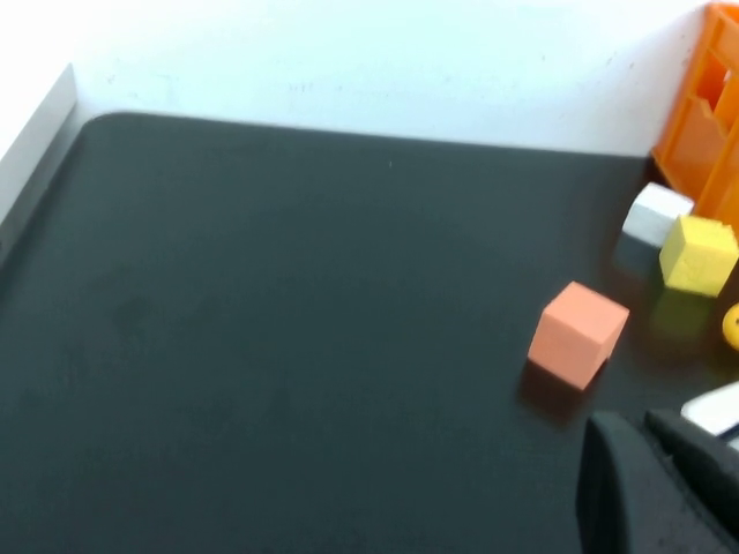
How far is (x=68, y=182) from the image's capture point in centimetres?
50.4

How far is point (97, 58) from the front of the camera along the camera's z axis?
1.848ft

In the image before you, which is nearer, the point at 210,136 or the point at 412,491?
the point at 412,491

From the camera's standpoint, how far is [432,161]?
1.909ft

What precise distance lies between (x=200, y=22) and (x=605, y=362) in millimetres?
391

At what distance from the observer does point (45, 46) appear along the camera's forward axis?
0.555m

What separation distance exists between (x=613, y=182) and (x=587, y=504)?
0.517 meters

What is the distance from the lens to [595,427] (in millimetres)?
107

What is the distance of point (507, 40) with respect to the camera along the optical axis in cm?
55.8

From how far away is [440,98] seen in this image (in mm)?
588

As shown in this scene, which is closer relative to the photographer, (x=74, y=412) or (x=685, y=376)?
(x=74, y=412)

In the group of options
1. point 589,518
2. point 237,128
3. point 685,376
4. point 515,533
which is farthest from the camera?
point 237,128

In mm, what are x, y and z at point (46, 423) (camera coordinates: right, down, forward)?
(-155, 66, 343)

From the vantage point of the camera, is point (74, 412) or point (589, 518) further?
point (74, 412)

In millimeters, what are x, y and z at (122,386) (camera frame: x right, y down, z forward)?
(-126, 52, 365)

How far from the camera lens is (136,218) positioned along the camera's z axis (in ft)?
1.569

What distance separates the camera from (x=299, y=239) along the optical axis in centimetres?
47.9

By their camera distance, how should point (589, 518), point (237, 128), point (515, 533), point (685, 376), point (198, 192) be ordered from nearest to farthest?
point (589, 518)
point (515, 533)
point (685, 376)
point (198, 192)
point (237, 128)

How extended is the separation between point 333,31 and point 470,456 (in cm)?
35.8

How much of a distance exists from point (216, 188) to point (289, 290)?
0.417ft

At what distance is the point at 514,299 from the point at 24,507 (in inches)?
11.69

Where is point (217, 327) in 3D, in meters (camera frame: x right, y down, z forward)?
(-0.086, 0.023, 0.404)

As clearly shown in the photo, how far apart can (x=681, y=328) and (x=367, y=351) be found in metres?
0.203
